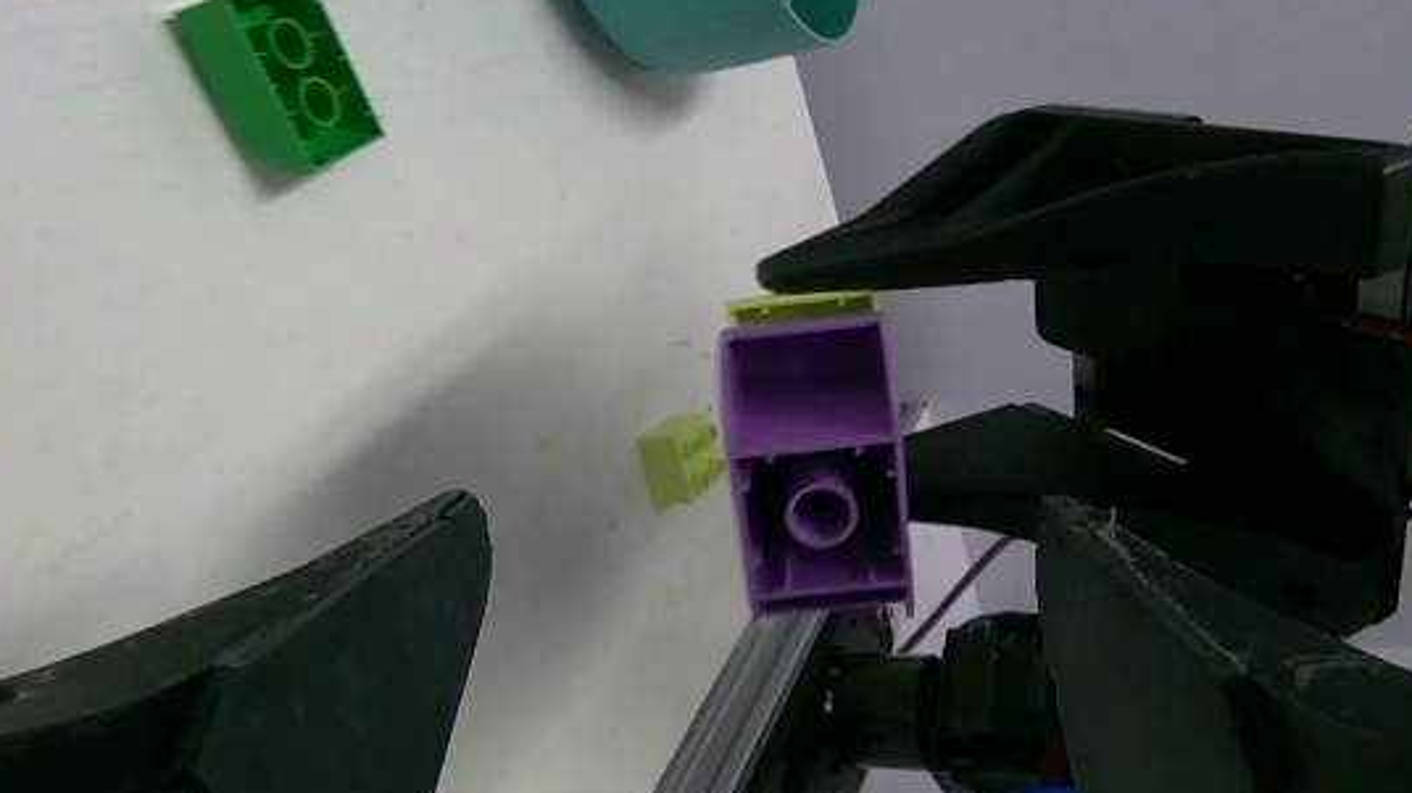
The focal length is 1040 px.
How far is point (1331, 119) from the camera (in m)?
0.62
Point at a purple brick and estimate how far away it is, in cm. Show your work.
Location: (810, 430)
Edge pixels: (801, 324), (827, 607)
Size in pixels = √((827 - 801)² + (607 - 324)²) = 284 px
Real size ≈ 5.5 cm
Depth = focal length · real size / size in pixels = 1040 · 5.5 / 284 = 20.1 cm
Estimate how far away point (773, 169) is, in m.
0.60
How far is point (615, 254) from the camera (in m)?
0.44
